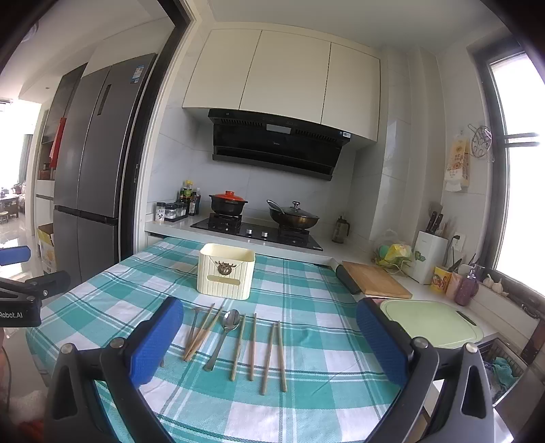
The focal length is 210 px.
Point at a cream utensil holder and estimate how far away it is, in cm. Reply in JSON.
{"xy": [226, 268], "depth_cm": 57.2}
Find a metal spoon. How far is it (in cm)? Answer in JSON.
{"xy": [231, 319], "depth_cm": 47.5}
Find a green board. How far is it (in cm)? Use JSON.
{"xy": [434, 320], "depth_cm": 44.7}
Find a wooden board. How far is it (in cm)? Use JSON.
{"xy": [373, 280], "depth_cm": 71.8}
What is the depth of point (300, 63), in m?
1.006
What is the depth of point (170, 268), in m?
0.701
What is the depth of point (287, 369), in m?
0.356
